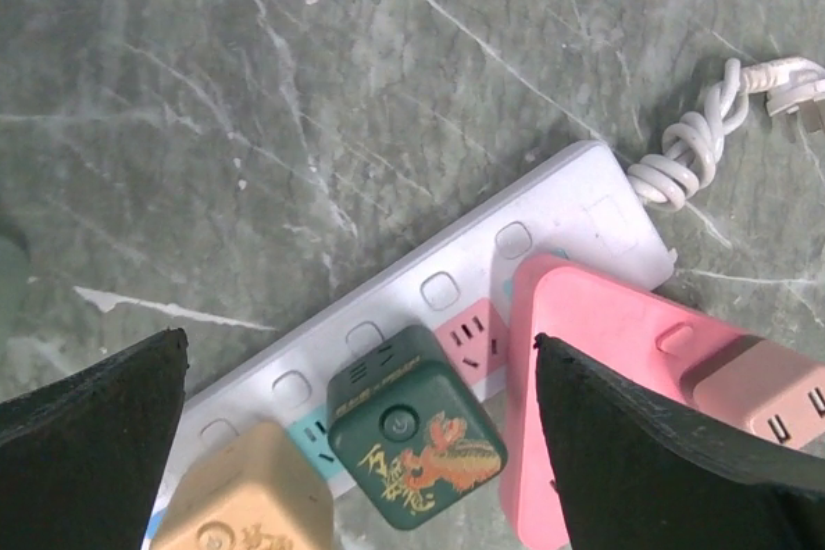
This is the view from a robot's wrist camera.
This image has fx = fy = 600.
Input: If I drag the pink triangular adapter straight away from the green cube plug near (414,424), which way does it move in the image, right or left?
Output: right
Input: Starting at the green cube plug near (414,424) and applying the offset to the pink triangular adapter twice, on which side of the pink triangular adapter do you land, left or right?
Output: right
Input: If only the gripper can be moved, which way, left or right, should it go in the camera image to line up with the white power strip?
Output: right
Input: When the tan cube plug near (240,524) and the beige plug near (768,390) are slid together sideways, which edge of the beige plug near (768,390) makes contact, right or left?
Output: left
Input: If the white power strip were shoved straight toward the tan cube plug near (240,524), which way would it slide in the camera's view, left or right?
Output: left
